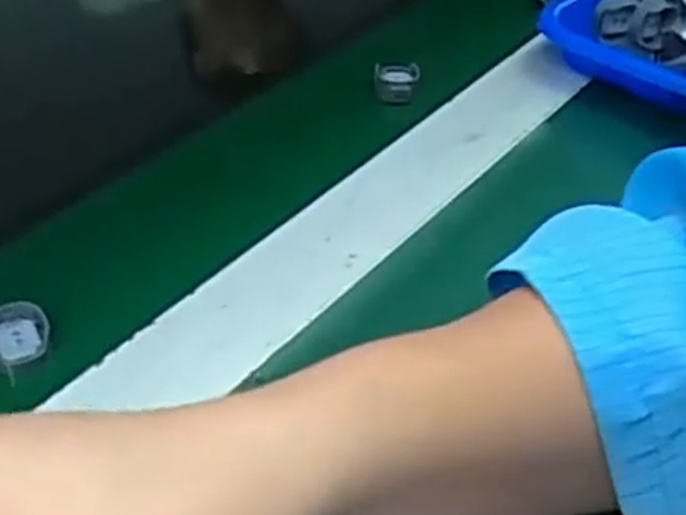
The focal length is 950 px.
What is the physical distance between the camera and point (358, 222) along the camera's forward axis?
0.427 metres

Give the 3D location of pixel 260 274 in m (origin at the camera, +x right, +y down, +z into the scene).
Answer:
(-0.035, 0.007, 0.404)

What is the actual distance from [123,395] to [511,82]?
0.290 m

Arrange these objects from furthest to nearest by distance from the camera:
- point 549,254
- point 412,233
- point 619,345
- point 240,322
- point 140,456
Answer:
point 412,233 → point 240,322 → point 549,254 → point 619,345 → point 140,456

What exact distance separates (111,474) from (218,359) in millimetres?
199

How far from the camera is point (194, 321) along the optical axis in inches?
15.17

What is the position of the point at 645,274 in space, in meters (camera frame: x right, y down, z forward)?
(0.084, 0.005, 0.263)

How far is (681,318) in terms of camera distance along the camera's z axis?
0.829 feet

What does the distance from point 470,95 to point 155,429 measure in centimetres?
36.5

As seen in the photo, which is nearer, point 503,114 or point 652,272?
point 652,272

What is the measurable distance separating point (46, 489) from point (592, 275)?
161mm

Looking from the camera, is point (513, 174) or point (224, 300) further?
point (513, 174)

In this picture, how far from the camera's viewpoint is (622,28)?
1.717 ft

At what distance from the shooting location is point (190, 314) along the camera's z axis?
1.268 ft

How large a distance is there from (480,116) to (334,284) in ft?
0.485

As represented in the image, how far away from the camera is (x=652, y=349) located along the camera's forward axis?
24.6 centimetres

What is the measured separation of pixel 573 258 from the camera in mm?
275

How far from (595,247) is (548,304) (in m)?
0.030

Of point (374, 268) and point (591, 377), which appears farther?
point (374, 268)

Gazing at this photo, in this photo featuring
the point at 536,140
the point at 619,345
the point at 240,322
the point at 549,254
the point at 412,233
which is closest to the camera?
the point at 619,345

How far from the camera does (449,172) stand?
46.5 cm

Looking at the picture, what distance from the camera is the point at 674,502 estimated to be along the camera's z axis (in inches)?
10.80

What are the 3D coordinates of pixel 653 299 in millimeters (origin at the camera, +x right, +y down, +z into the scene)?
(84, 11, 256)
